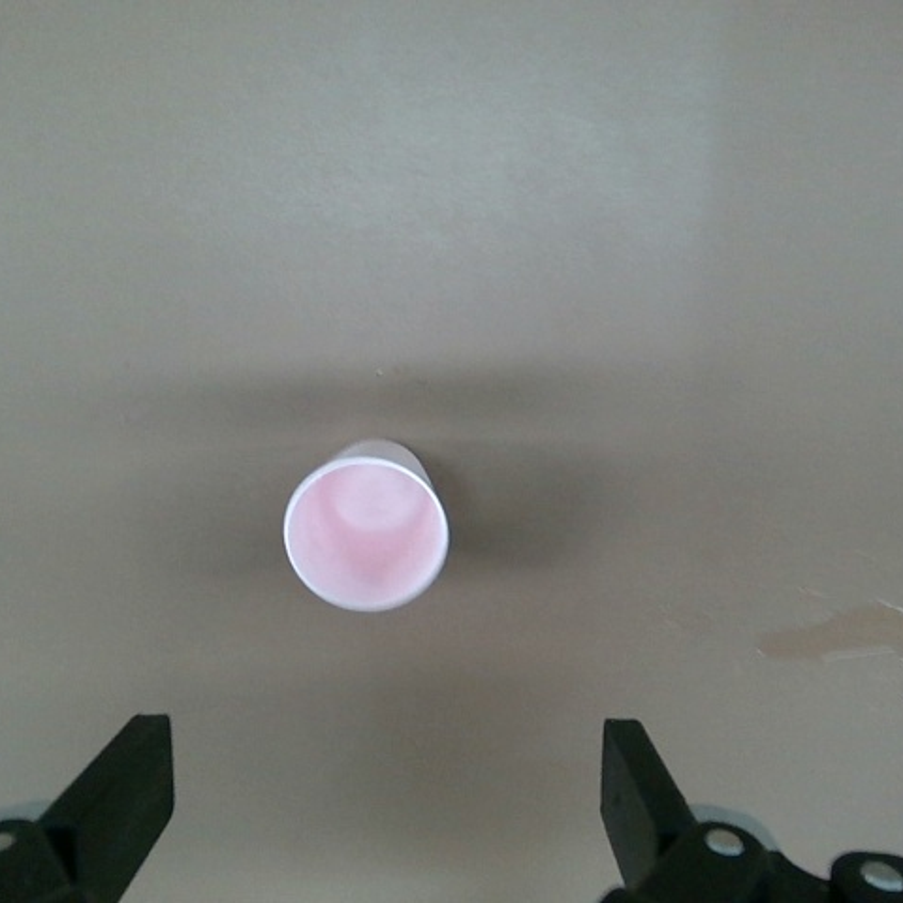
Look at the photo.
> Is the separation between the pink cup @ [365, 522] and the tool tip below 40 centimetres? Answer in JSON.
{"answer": true}
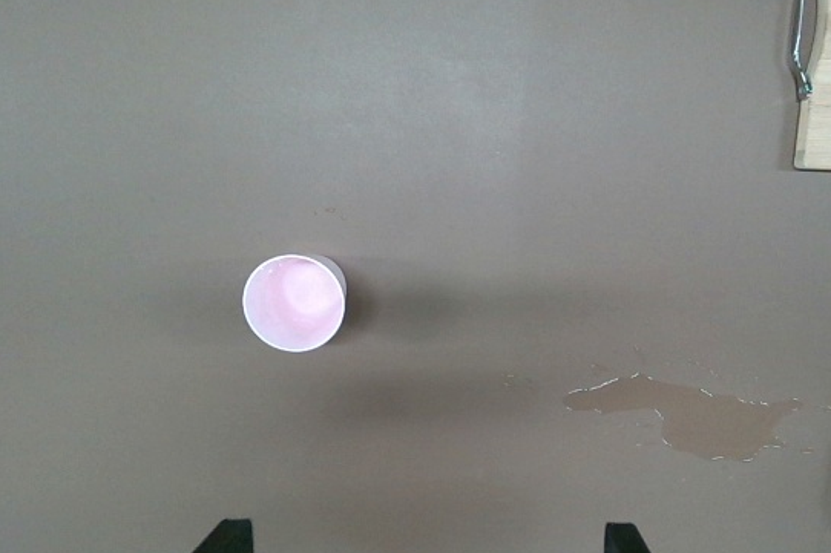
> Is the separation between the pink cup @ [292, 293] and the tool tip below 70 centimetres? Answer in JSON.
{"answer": true}
